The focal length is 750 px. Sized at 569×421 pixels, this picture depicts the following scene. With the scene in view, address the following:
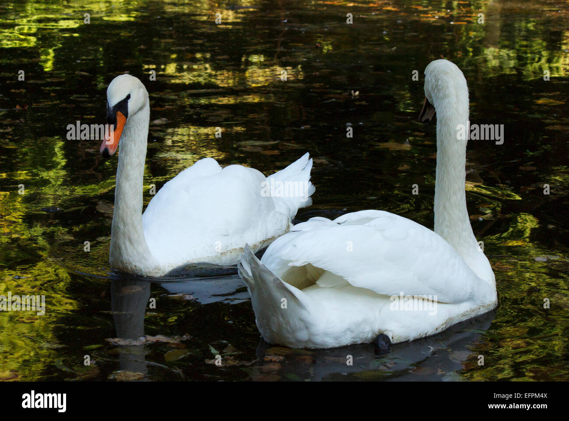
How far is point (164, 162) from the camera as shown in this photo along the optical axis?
7.64 metres

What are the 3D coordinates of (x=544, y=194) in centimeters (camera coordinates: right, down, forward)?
(231, -14, 667)

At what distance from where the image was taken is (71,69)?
11.7 m

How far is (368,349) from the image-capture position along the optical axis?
4180 mm

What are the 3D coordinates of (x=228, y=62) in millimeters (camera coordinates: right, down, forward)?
(-916, -2429, 12320)

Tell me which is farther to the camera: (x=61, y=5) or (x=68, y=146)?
(x=61, y=5)

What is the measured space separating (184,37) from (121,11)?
3.82m

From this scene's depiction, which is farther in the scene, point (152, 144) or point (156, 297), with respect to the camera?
point (152, 144)

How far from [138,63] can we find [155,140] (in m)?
4.06

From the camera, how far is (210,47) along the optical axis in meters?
13.5

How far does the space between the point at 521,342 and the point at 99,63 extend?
30.6 ft

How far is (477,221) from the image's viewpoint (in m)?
6.14

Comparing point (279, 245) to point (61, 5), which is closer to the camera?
point (279, 245)

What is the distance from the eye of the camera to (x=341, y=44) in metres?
13.7

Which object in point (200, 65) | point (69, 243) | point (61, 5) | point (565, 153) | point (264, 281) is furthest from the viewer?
point (61, 5)

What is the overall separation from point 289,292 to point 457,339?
3.93 feet

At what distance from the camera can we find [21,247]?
5.60 metres

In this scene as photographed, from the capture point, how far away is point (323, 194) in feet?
22.4

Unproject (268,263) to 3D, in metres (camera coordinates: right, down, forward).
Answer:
(-0.09, 0.29, 4.16)

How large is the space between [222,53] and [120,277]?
8.42 metres

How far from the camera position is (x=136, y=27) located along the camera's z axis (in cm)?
1527

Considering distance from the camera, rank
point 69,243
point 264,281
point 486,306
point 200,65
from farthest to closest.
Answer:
point 200,65
point 69,243
point 486,306
point 264,281

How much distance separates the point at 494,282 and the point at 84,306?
261 cm
